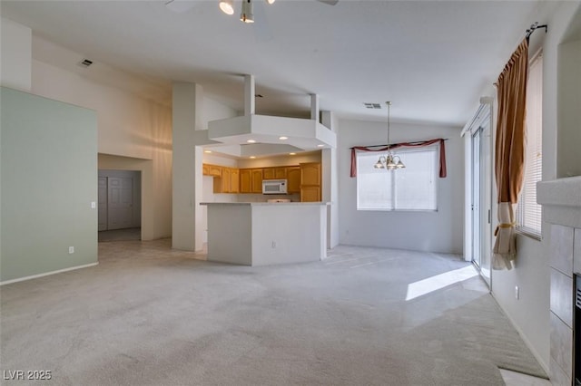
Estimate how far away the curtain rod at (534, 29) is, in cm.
229.3
